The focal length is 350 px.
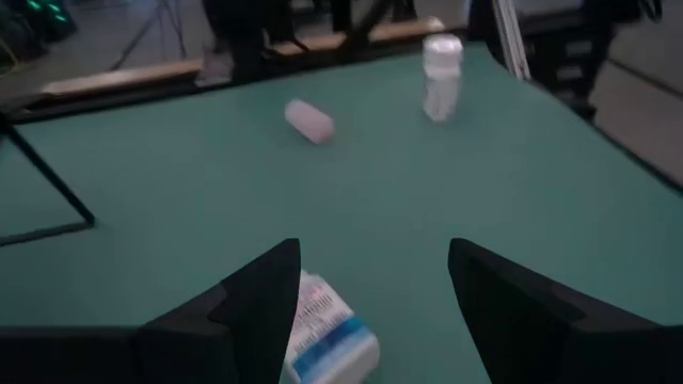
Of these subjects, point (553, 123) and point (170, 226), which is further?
point (553, 123)

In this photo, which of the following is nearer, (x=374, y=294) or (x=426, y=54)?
(x=374, y=294)

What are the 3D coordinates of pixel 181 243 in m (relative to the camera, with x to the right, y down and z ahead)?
(-0.144, 0.043, 0.305)

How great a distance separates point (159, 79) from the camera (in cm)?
54.7

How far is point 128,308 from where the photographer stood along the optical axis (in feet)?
0.859

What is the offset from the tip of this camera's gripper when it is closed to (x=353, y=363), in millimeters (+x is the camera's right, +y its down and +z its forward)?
(-5, 71, 76)

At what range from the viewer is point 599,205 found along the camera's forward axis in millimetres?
292

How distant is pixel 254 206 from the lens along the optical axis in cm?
33.1

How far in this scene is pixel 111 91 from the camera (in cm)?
53.3

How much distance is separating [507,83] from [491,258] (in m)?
0.441

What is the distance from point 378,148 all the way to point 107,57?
353.2cm

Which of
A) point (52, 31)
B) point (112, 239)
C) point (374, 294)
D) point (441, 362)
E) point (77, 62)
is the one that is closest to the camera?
point (441, 362)

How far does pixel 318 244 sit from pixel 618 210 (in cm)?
25.2

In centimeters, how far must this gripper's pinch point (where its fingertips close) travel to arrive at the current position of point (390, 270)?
16.3

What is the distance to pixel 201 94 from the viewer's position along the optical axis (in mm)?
515

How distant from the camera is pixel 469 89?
456mm

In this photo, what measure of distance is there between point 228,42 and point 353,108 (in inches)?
8.48

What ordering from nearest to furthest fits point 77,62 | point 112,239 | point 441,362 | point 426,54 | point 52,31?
point 441,362, point 112,239, point 426,54, point 77,62, point 52,31

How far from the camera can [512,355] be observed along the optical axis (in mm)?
73

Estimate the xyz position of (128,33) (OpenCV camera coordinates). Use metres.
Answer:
(-2.112, -1.585, 3.349)

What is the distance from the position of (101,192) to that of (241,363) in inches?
15.43

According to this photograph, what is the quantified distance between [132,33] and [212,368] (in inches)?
165.07

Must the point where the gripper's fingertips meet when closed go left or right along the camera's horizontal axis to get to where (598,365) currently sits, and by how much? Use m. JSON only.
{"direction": "right", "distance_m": 0.028}

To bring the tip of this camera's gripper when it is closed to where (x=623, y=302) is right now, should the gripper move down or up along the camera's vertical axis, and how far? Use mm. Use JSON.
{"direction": "down", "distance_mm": 53}

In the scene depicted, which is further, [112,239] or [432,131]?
[432,131]

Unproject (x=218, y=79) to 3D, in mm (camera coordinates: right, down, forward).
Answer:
(-189, -174, 517)

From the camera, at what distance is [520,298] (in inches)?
2.75
